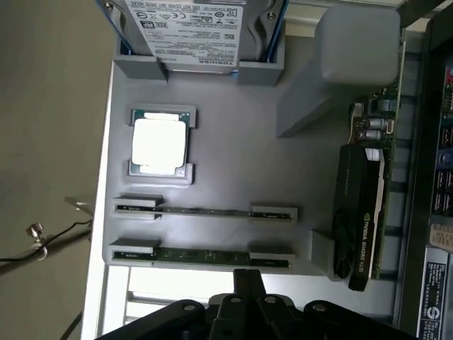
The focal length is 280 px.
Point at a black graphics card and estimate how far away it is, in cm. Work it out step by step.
Location: (357, 203)
Endpoints: (347, 286), (364, 148)
Size in the image = √((364 - 347)² + (286 - 148)²) = 139 px
True size ≈ 8.7 cm
Depth = focal length · true size / size in the image = 280 · 8.7 / 139 = 17.5 cm
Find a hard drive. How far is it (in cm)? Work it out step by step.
Location: (195, 35)
Endpoints: (119, 36), (278, 36)
Size in the image = 278 - 119 = 159 px
True size ≈ 10.7 cm
Depth = focal length · true size / size in the image = 280 · 10.7 / 159 = 18.8 cm
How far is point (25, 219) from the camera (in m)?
1.111
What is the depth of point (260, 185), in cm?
23.9
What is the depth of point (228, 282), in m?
0.243
